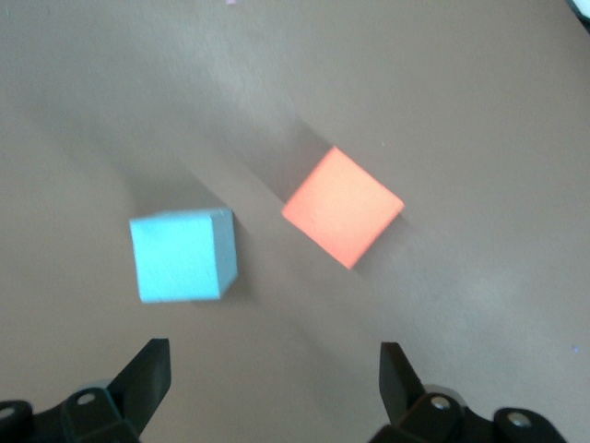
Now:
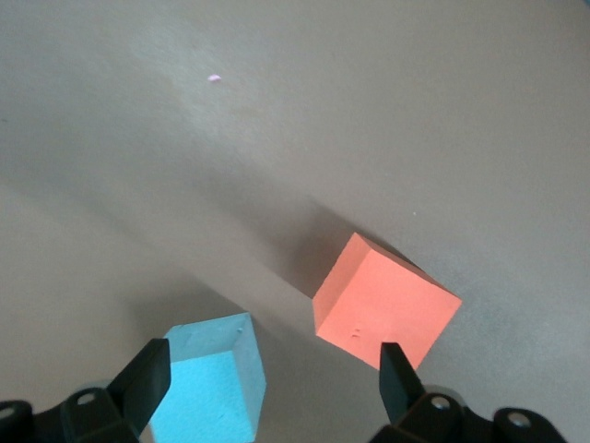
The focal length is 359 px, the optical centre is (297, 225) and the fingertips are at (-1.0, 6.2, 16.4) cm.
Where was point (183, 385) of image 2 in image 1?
[167, 241]
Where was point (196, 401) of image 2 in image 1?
[176, 257]
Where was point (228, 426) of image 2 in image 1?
[199, 282]
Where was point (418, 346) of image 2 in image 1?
[364, 237]
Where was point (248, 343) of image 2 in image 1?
[226, 228]
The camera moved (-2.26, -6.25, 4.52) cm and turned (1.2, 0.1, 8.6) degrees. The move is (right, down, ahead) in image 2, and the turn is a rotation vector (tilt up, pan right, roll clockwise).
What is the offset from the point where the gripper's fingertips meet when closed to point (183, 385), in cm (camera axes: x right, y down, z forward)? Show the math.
Same point in image 1: (167, 241)
Lens distortion: small
Without the rotation = (167, 241) rotated by (-1.2, -0.1, -8.6) degrees = (170, 268)
Disparity in y = 268 − 385 = -117 px
Pixels from centre = 268 − 225 = 43 px
Depth = (focal length × move down − pixels from centre × move ahead) ÷ disparity = (359 × (-6.25) − 43 × 4.52) ÷ (-117) = (-2243.75 − 194.36) ÷ (-117) = -2438.11 ÷ (-117) = 20.8 cm
Right of the camera ≈ -6.7 cm
Down from the camera ≈ 9.4 cm
Offset = (right, down, depth) − fingertips = (-6.7, 9.4, 20.8) − (-1.0, 6.2, 16.4) = (-5.7, 3.2, 4.4) cm
Between the fingers? no
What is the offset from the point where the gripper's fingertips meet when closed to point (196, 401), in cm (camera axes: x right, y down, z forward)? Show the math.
Same point in image 1: (176, 257)
Lens distortion: small
Without the rotation = (176, 257) rotated by (-1.2, -0.1, -8.6) degrees = (182, 282)
Disparity in y = 282 − 401 = -119 px
Pixels from centre = 282 − 225 = 57 px
Depth = (focal length × move down − pixels from centre × move ahead) ÷ disparity = (359 × (-6.25) − 57 × 4.52) ÷ (-119) = (-2243.75 − 257.64) ÷ (-119) = -2501.39 ÷ (-119) = 21.0 cm
Right of the camera = (x − centre x) × depth ÷ focal length = (196 − 297) × 21.0 ÷ 359 = -5.9 cm
Down from the camera = (y − centre y) × depth ÷ focal length = (401 − 225) × 21.0 ÷ 359 = 10.3 cm
Offset = (right, down, depth) − fingertips = (-5.9, 10.3, 21.0) − (-1.0, 6.2, 16.4) = (-4.9, 4.1, 4.6) cm
Between the fingers? no
